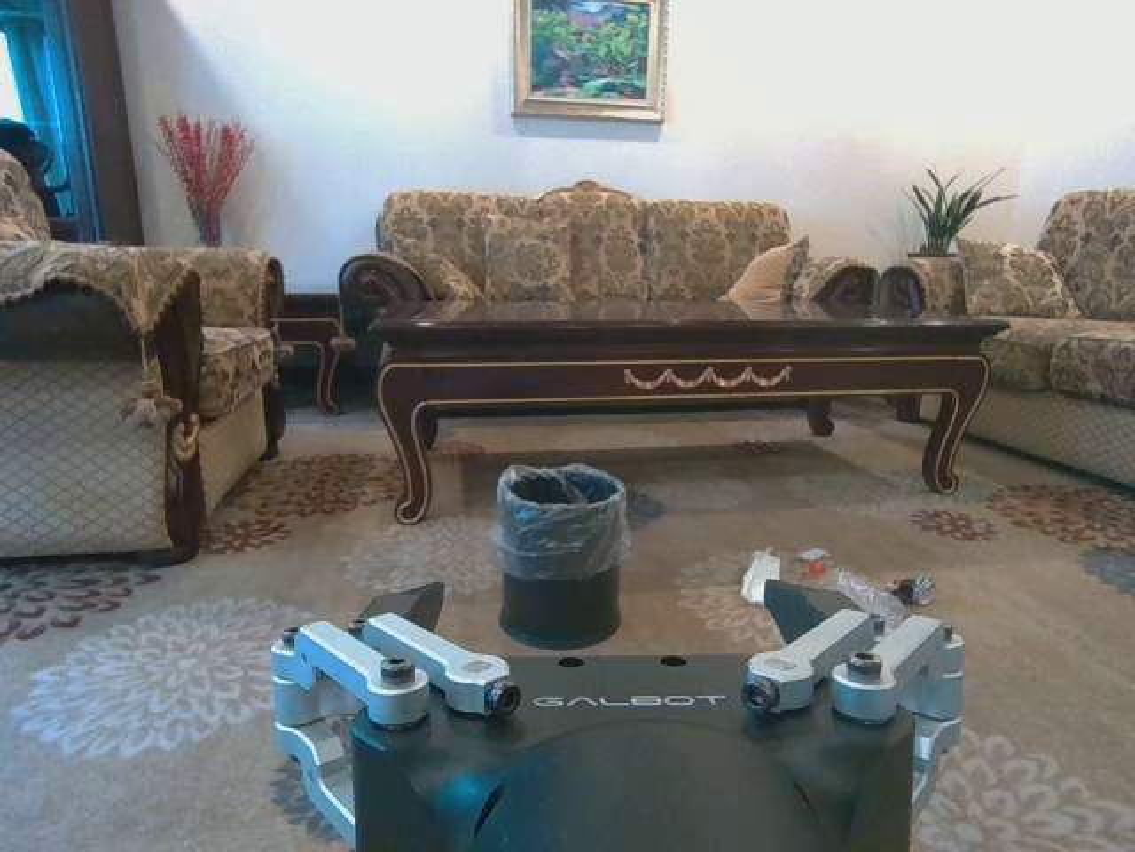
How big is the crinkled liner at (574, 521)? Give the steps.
True span ≈ 21.9 cm
Edges: (499, 521), (625, 521)
Apparent span = 625 − 499 = 126 px
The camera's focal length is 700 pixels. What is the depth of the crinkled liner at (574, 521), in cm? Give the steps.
Depth = focal length × true span / apparent span = 700 × 21.9 / 126 = 121.7 cm
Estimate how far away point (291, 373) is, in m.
3.131
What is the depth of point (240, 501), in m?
1.922
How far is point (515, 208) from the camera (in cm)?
336.7
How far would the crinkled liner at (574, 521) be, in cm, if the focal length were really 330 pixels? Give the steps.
Depth = focal length × true span / apparent span = 330 × 21.9 / 126 = 57.4 cm
